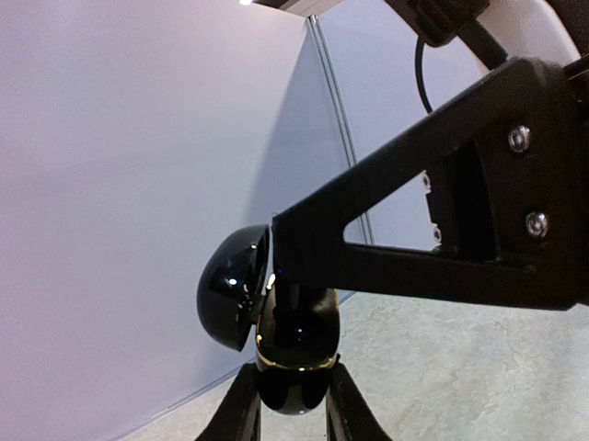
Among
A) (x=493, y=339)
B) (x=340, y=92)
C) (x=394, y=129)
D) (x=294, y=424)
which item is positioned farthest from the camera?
(x=340, y=92)

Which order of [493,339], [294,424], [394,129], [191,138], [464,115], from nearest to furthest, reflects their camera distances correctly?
[464,115]
[294,424]
[493,339]
[191,138]
[394,129]

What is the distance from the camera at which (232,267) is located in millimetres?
88

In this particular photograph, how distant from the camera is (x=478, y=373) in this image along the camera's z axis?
43.0cm

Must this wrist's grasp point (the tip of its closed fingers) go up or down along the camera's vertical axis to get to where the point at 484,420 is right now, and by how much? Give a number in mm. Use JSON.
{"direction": "down", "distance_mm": 243}

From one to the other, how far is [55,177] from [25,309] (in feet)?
0.80

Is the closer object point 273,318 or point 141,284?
point 273,318

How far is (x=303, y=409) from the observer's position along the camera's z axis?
7.7cm

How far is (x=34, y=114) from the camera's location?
423 millimetres

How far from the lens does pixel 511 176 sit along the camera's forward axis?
0.06 m

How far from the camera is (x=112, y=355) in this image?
49.5 cm

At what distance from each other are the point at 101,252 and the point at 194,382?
0.34 m

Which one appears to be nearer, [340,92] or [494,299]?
[494,299]

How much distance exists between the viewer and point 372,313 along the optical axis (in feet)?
2.53

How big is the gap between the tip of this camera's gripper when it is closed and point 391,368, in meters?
0.53

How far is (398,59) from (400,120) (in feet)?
0.62

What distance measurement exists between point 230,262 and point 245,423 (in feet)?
0.15

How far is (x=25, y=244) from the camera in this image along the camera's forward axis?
409mm

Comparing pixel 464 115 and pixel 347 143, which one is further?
pixel 347 143

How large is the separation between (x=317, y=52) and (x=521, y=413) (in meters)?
1.11

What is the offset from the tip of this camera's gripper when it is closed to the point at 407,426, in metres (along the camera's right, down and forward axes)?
(0.172, 0.263, 0.283)

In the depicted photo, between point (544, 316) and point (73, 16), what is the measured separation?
1.18m

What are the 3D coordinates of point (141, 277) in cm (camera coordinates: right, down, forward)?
(-29.4, 11.9, 55.6)

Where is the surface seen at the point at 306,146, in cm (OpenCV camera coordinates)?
(4.1, -20.3, 89.5)

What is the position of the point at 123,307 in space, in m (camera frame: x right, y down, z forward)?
(-0.322, 0.175, 0.525)

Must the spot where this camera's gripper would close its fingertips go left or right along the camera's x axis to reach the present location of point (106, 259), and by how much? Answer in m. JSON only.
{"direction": "left", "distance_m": 0.347}

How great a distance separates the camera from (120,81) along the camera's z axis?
540mm
